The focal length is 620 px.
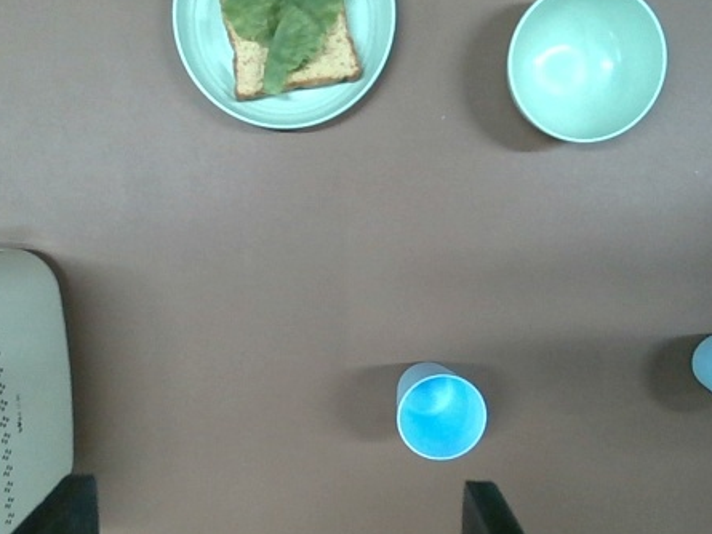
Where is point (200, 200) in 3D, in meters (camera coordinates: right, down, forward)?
(-0.149, -0.064, 0.588)

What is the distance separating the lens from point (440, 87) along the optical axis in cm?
58.9

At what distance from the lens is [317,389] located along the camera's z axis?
0.614m

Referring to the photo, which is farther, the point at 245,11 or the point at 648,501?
the point at 648,501

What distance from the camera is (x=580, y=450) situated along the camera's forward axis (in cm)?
63.4

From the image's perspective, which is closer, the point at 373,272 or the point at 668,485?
the point at 373,272

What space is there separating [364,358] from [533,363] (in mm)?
168

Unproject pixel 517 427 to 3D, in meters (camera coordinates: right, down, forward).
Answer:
(0.161, 0.162, 0.628)

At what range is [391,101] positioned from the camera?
0.588 meters

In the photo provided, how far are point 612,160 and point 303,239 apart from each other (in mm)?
303

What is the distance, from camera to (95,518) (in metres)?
0.144

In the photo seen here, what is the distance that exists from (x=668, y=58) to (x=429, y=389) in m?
0.383

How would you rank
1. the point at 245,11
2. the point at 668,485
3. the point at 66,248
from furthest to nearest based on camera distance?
1. the point at 668,485
2. the point at 66,248
3. the point at 245,11

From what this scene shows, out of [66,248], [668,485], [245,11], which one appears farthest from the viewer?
[668,485]

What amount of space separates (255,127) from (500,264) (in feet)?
0.883

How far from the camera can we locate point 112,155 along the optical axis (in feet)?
1.900

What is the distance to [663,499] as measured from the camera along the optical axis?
2.116 ft

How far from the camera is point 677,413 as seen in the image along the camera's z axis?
2.087 ft

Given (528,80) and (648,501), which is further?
(648,501)

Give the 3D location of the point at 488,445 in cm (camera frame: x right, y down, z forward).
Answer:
(13.3, 18.0, 62.9)

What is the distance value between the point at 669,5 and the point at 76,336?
0.646 metres

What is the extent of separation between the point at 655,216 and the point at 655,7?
0.194 meters

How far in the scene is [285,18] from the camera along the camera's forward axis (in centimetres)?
54.1
